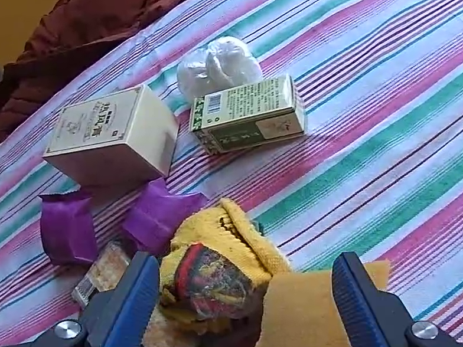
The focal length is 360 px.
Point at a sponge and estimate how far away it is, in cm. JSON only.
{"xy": [306, 346], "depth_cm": 13.4}
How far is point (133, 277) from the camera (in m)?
0.100
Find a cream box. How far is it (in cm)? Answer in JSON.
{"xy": [110, 133], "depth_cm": 23.7}
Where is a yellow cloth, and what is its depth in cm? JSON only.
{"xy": [235, 238], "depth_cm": 17.4}
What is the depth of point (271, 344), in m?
0.140
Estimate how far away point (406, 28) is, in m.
0.247
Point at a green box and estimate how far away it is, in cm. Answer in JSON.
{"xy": [247, 115], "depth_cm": 22.2}
